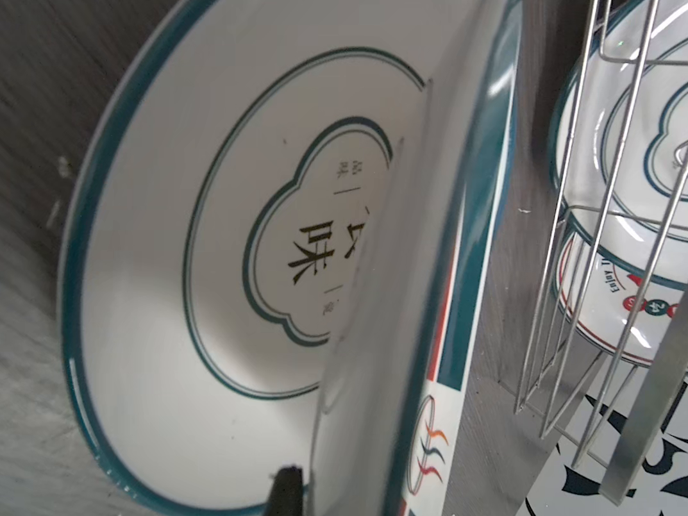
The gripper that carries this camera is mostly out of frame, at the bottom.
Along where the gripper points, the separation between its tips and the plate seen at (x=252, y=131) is 2.6 inches.
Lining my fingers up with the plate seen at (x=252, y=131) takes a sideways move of 0.6 inches left.
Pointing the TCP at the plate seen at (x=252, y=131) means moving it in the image up.
